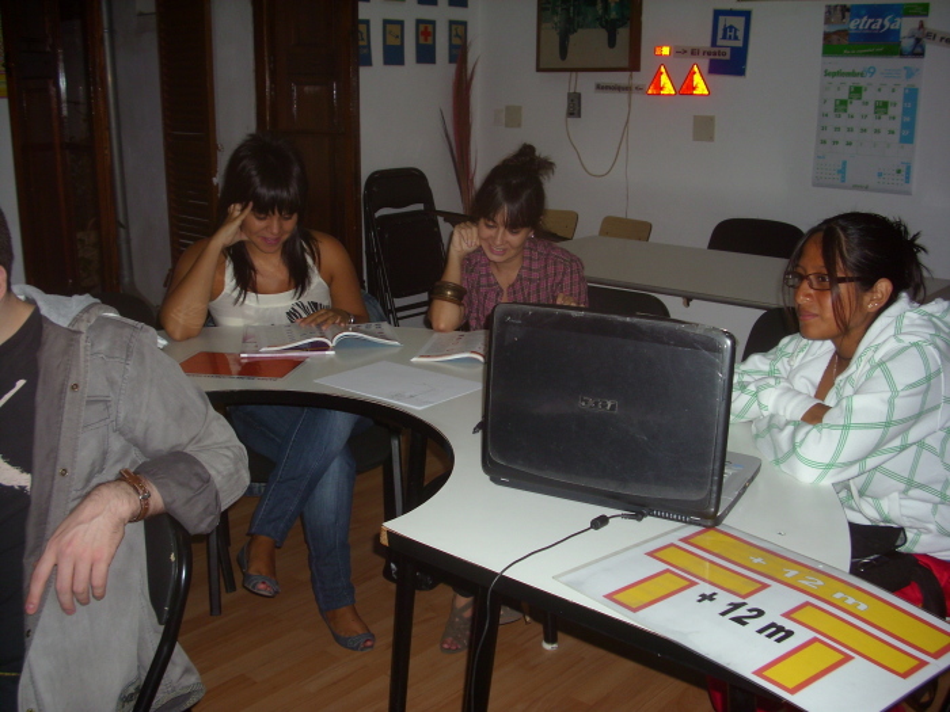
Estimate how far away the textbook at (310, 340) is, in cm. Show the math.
Opposite edges: (241, 342), (396, 335)
Real size ≈ 36.9 cm
Size in the image = √((396 − 241)² + (342 − 335)²) = 155 px
Focal length ≈ 1010 px
Distance = focal length × real size ÷ size in the image = 1010 × 36.9 ÷ 155 = 240.4 cm
